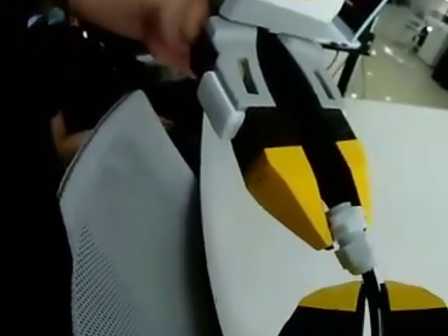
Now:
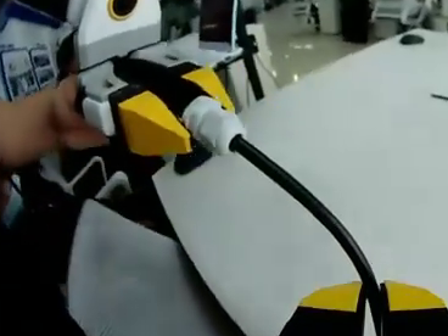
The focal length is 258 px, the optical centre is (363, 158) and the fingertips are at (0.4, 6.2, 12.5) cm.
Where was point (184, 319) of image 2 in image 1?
[162, 253]
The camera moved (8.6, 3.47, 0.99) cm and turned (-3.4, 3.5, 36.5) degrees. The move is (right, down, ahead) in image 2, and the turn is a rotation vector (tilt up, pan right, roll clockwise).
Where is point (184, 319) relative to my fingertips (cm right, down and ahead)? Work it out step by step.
Match in image 1: (162, 253)
Lens distortion: too large to triangulate
Estimated depth ≈ 20.4 cm
Right of the camera ≈ -21.2 cm
Down from the camera ≈ 19.0 cm
Offset = (right, down, depth) - fingertips = (-21.2, 19.0, 20.4) - (0.4, 6.2, 12.5) = (-21.6, 12.8, 7.9) cm
Between the fingers? no
